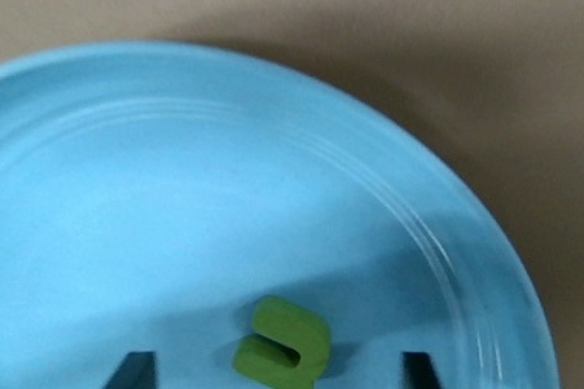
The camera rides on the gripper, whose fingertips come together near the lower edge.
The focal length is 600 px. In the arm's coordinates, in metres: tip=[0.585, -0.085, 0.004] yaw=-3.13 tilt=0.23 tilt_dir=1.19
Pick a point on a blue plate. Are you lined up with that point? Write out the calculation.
Blue plate: pixel (3, 223)
Going straight down, the gripper lands at: (277, 378)
Offset right in the picture: about -0.076 m
Offset up in the picture: about 0.042 m
Picture right, in the arm's axes = (cos(yaw), sin(yaw)) = (cos(-3.13), sin(-3.13)) = (-1.000, -0.012)
Picture up, in the arm's axes = (-sin(yaw), cos(yaw)) = (0.012, -1.000)
Move = offset right * picture right + offset up * picture up = -0.076 * (-1.000, -0.012) + 0.042 * (0.012, -1.000) = (0.077, -0.041) m
Target = tip + move = (0.585, -0.085) + (0.077, -0.041) = (0.662, -0.126) m
Length of the move = sqrt(0.077^2 + (-0.041)^2) = 0.087 m
Lined up (within 0.02 m)? 0.087 >= 0.02, so no
